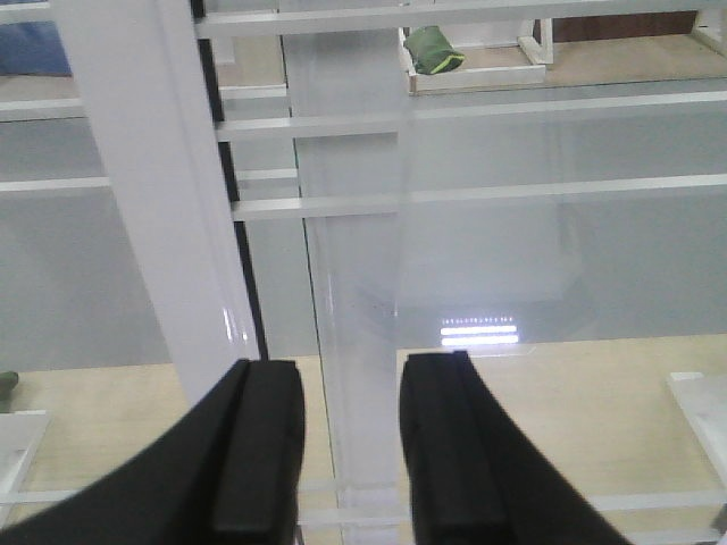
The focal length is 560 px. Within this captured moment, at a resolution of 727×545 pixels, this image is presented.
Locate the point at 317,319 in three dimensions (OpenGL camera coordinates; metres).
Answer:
(-0.030, -0.060, -0.488)

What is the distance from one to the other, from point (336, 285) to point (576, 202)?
0.634 feet

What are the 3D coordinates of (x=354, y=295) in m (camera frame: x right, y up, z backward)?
(0.002, -0.038, -0.468)

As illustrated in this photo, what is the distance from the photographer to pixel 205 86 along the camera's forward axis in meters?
0.348

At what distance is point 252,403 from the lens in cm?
9.9

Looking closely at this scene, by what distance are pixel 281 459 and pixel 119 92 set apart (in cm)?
31.4

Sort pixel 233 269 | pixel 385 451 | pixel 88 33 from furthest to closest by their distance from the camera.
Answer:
1. pixel 385 451
2. pixel 233 269
3. pixel 88 33

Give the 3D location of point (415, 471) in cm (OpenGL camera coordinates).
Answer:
(0.9, -3.4, -8.6)

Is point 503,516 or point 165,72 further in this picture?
point 165,72

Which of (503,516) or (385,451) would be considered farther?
(385,451)

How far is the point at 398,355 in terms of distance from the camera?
1.776 feet

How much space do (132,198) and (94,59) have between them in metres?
0.096

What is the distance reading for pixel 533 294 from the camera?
48.8 centimetres

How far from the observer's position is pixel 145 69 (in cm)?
33.7

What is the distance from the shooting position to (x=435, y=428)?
0.290 ft

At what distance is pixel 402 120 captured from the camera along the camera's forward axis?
372 millimetres

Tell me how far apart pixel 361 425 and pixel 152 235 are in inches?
11.95

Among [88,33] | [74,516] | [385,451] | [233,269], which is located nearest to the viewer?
[74,516]

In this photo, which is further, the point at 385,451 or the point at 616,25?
the point at 385,451

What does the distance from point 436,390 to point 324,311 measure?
39.0 cm

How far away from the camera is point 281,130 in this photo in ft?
1.183

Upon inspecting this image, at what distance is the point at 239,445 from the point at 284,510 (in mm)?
14

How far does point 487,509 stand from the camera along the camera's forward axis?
0.235ft
